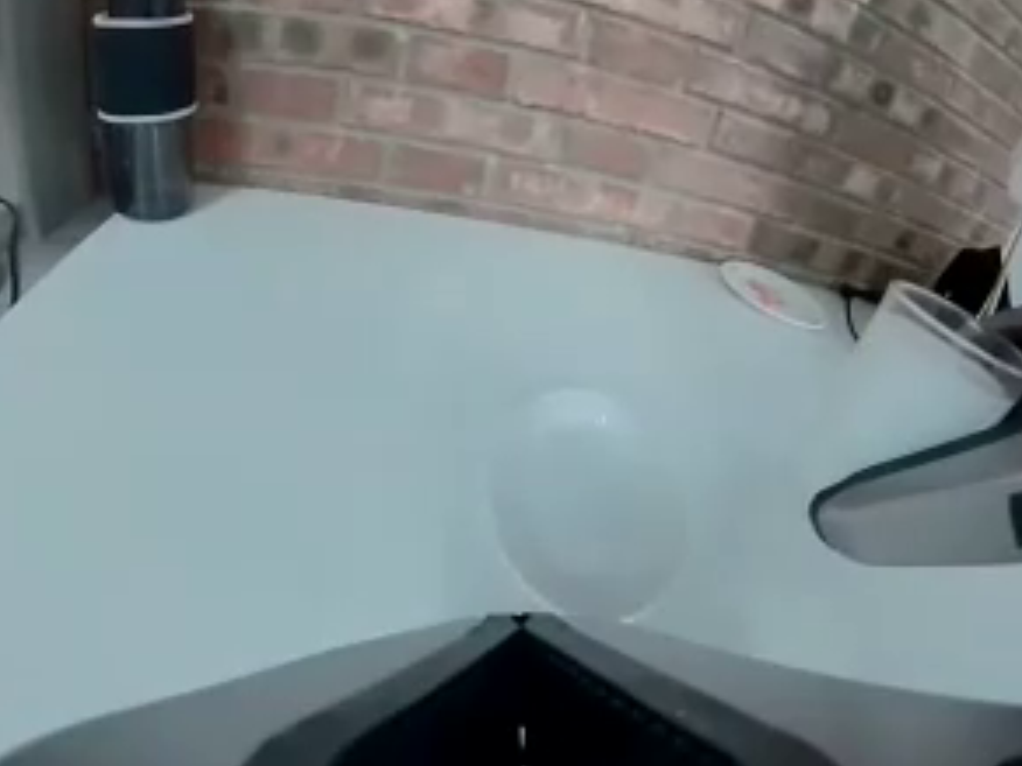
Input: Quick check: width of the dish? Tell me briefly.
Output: About 13.1 centimeters, judging by the image.
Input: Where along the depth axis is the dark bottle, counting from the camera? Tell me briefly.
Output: 36.2 centimeters or so.
